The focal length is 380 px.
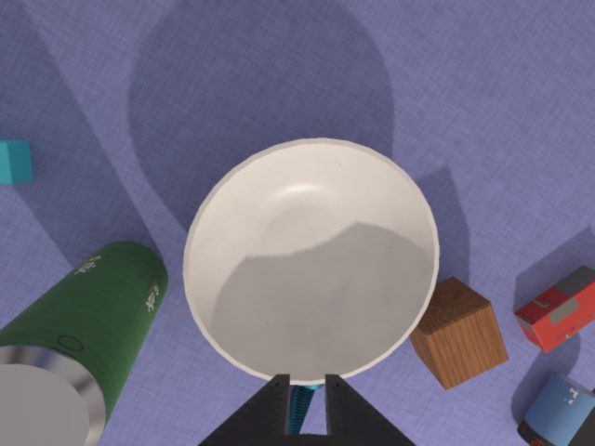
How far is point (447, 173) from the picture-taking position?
273 mm

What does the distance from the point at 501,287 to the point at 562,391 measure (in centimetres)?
9.9

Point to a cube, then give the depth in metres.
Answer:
(457,334), 0.248 metres

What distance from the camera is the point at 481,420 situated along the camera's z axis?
1.083ft

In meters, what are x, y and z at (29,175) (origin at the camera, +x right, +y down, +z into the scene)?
(-0.160, -0.029, 0.229)

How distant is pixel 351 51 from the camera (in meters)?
0.244

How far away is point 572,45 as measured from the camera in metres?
0.265

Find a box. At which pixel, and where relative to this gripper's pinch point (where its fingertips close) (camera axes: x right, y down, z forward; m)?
[560, 309], offset (0.196, 0.017, 0.173)

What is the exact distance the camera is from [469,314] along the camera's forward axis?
246 mm

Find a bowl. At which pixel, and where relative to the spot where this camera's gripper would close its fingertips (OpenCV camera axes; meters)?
(310, 260), offset (0.006, -0.023, 0.152)

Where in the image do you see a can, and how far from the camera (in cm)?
(78, 347), 13.6 cm

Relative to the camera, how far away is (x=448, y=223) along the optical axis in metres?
0.282

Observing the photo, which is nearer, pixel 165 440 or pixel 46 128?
pixel 46 128

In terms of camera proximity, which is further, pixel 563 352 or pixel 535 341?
pixel 563 352

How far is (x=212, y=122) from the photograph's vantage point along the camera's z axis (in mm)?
242

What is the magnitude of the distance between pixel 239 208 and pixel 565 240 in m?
0.255

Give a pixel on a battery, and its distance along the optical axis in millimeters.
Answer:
[556,413], 306 millimeters

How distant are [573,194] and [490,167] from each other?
0.075m

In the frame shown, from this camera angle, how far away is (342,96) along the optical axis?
0.820ft

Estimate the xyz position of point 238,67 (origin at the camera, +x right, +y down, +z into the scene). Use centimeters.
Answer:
(-3.6, -9.6, 23.7)

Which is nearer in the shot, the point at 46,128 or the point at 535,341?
the point at 46,128

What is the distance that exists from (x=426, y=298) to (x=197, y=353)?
0.538 feet
